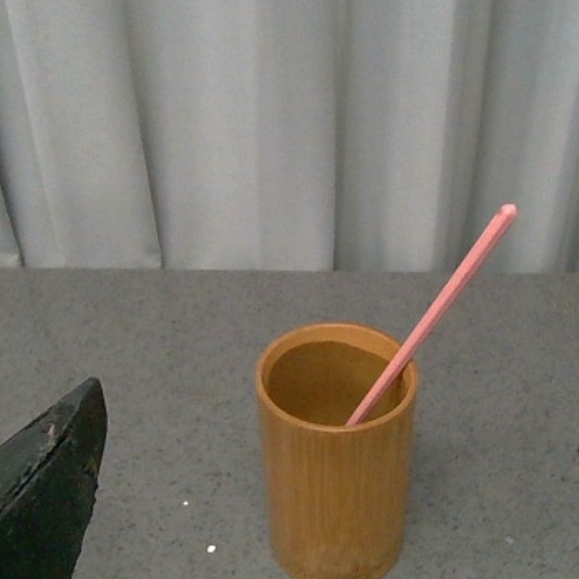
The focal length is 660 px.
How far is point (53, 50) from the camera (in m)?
0.53
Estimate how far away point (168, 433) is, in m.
0.47
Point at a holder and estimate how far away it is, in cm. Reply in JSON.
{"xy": [335, 458], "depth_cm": 31.1}
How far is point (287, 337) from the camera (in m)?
0.35
